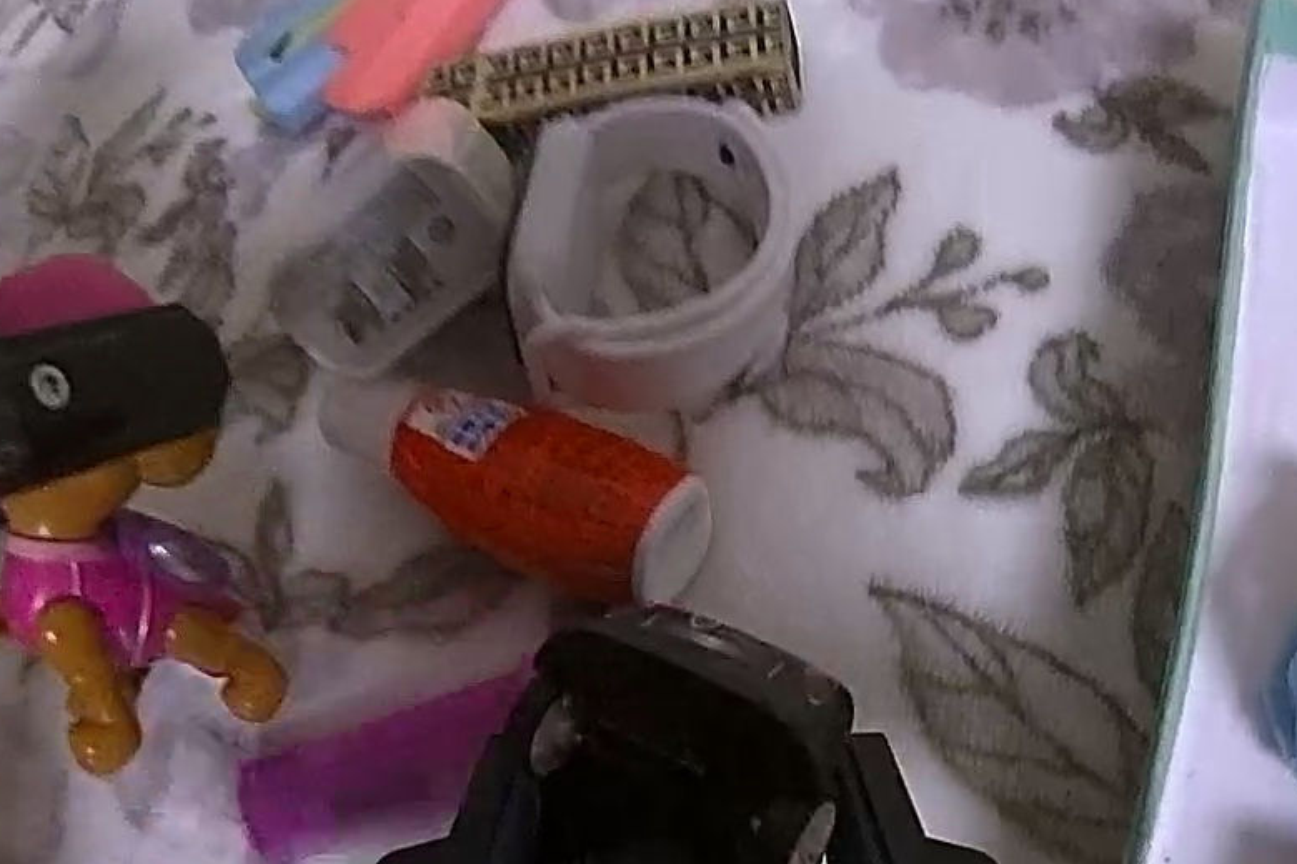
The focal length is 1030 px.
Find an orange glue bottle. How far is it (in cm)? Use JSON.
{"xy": [548, 488], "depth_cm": 15.3}
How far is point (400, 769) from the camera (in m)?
0.155
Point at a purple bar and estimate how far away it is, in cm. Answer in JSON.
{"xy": [373, 771], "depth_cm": 15.6}
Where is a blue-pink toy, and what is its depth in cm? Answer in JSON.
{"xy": [390, 5], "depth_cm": 21.0}
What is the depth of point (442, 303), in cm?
17.0
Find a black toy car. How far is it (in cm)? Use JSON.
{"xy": [681, 838], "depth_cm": 10.2}
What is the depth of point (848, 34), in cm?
19.6
